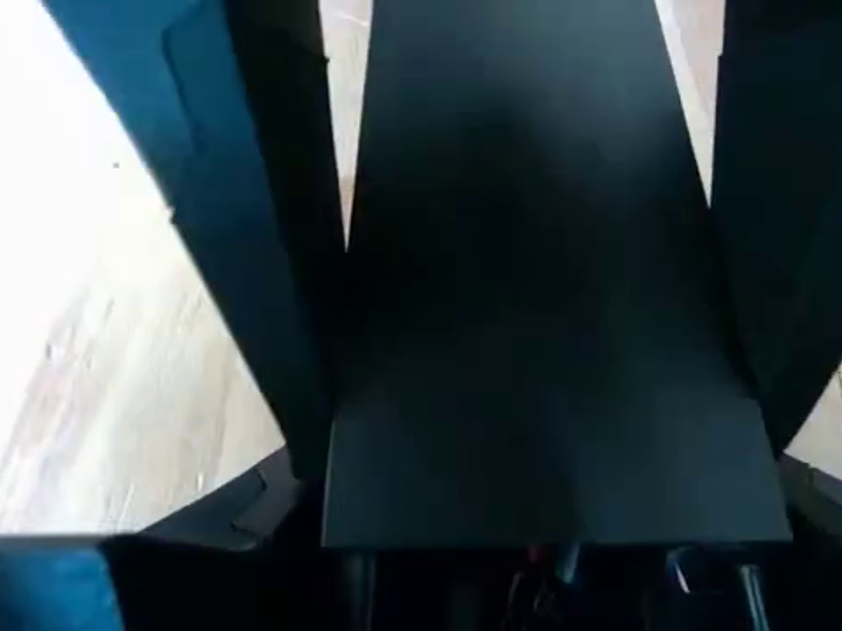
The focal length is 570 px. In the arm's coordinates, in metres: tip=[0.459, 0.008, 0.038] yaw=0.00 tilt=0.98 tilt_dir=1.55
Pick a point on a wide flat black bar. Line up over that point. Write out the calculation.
Wide flat black bar: at (535, 316)
Where the gripper would land: (513, 419)
Error right in the picture ≈ -0.001 m
Error up in the picture ≈ -0.004 m
Picture right, in the arm's axes = (cos(yaw), sin(yaw)) = (cos(0.00), sin(0.00)) = (1.000, 0.000)
Picture up, in the arm's axes = (-sin(yaw), cos(yaw)) = (0.000, 1.000)
Move = error right · picture right + error up · picture up = -0.001 · (1.000, 0.000) + (-0.004) · (0.000, 1.000) = (-0.001, -0.004) m
New position = tip + move = (0.459, 0.008) + (-0.001, -0.004) = (0.458, 0.004) m
Distance to move = √((-0.001)² + (-0.004)²) = 0.004 m
Lined up already (within 0.02 m)? 0.004 < 0.02, so yes
